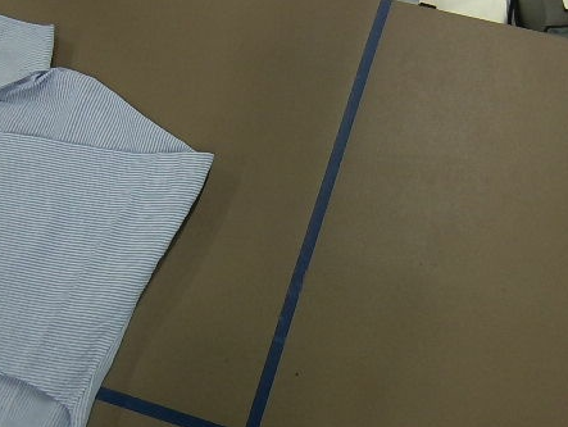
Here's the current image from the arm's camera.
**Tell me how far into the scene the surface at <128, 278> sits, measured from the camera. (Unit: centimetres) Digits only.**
46.2

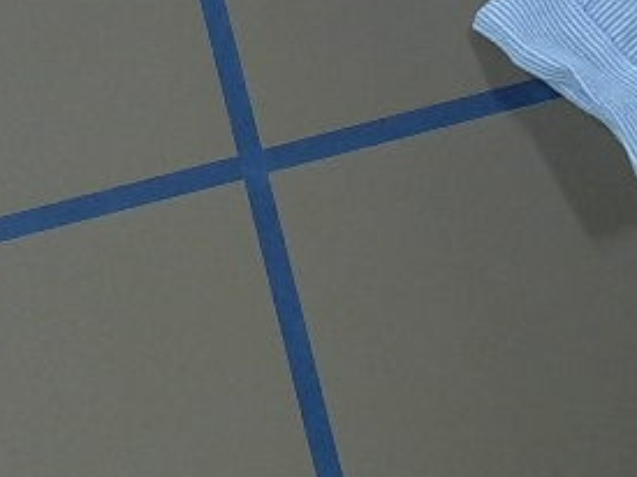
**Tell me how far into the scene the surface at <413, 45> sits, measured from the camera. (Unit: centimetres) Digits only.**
43.7

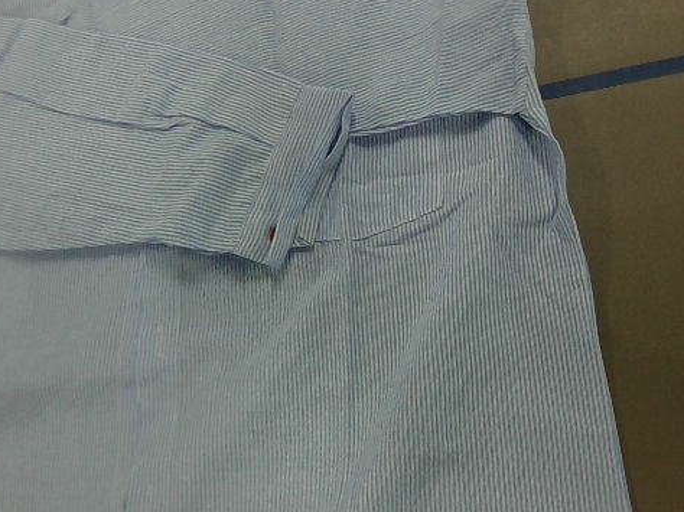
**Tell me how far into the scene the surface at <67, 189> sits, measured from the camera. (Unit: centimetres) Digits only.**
45.4

